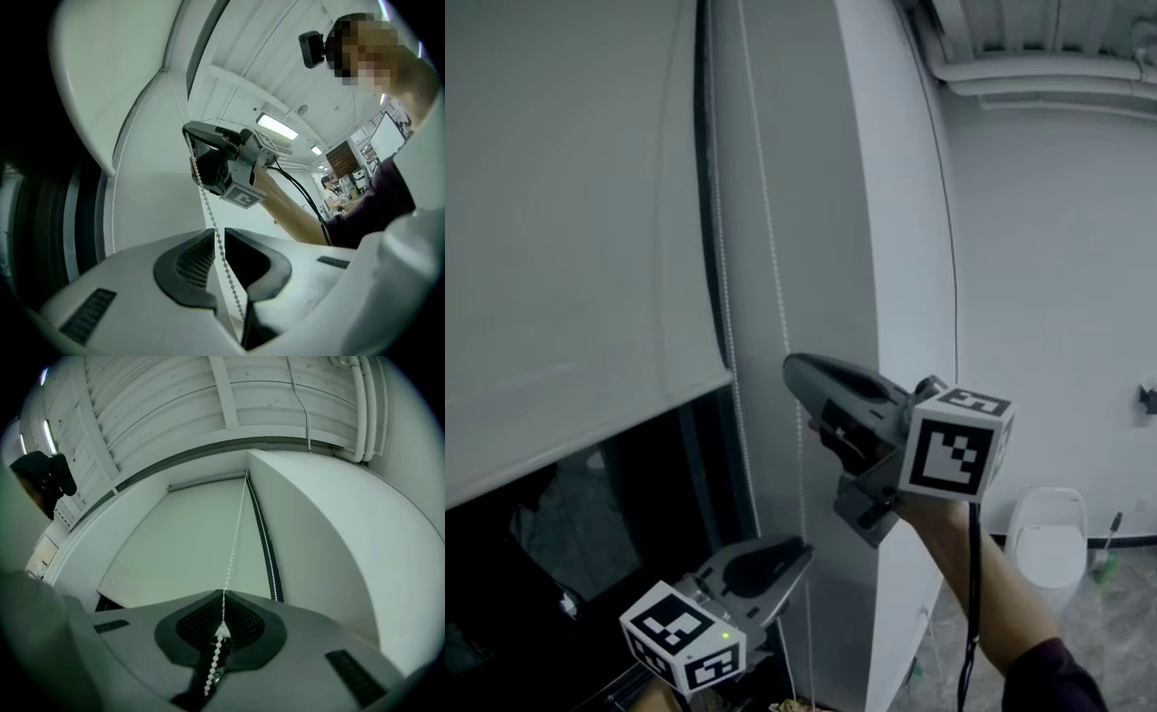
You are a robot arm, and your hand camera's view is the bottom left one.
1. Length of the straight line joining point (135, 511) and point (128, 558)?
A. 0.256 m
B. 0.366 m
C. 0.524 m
B
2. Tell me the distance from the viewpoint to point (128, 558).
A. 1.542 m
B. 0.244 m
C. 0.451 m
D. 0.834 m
C
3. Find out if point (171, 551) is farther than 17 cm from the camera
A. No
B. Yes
B
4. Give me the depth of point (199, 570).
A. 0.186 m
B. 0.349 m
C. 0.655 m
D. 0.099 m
B
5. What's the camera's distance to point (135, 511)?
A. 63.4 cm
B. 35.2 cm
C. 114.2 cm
A
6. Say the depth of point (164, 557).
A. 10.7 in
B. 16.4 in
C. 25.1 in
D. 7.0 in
B
